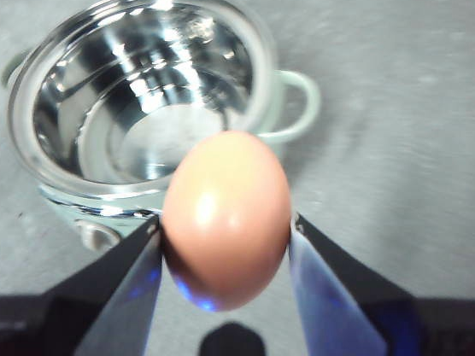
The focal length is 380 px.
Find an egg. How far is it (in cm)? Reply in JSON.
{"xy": [225, 208], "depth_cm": 10.6}
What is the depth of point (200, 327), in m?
0.350
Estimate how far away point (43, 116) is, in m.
0.368
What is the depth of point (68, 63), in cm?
39.8
